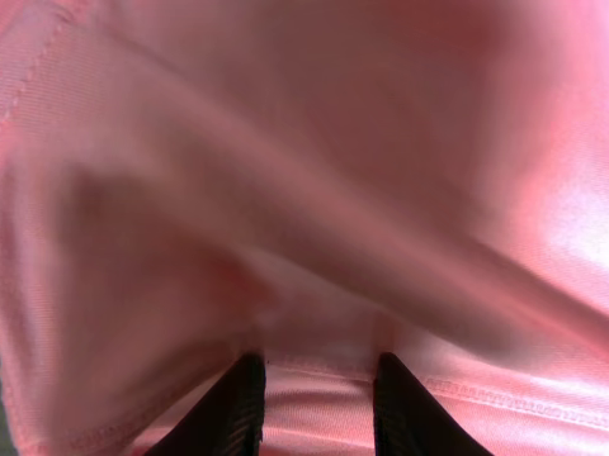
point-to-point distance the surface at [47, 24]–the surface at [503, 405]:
5.2 in
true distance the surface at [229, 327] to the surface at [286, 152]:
1.6 in
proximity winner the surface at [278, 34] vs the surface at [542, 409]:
the surface at [278, 34]
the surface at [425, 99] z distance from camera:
3.4 in
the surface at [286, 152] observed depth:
3.4 in
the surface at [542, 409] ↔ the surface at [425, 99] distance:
3.2 in
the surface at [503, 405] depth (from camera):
4.0 in
